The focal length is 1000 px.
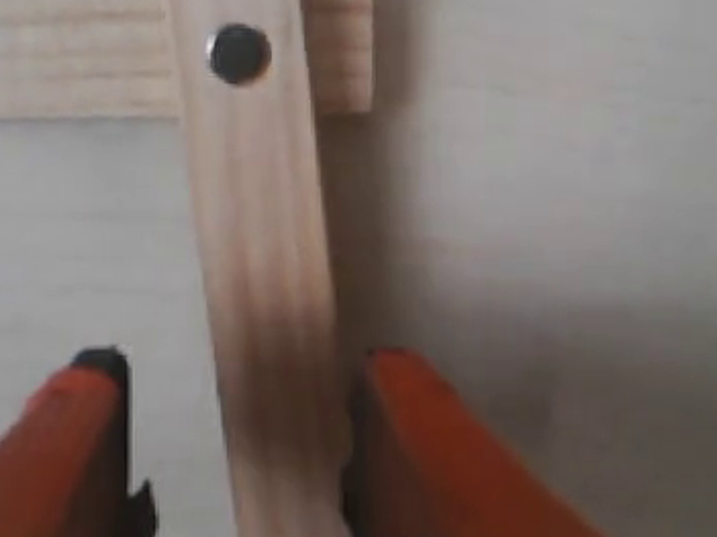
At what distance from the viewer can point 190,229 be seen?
0.142m

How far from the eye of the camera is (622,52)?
5.33 inches

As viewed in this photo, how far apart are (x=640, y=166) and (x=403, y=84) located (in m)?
0.033

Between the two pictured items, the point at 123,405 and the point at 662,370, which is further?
the point at 662,370

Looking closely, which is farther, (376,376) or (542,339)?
(542,339)

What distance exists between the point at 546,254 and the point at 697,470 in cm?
3.6

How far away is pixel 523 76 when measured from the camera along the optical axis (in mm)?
136

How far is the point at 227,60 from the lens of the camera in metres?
0.119

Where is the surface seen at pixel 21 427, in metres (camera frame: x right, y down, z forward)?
(-0.031, 0.015, 0.094)

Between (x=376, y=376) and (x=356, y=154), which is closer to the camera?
(x=376, y=376)

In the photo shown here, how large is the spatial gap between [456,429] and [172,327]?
58 mm

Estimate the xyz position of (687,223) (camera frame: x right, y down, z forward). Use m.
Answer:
(0.043, -0.006, 0.140)

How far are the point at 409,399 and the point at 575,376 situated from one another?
0.151ft

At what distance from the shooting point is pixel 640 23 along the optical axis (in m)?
0.134

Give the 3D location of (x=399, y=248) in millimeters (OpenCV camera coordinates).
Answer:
(6, -3, 142)

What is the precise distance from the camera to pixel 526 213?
0.140 m

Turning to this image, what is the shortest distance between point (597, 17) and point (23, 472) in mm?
92

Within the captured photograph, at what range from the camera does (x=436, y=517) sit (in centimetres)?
8.8

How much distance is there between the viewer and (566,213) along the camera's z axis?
140 millimetres

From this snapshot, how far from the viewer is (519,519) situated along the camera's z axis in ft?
0.284
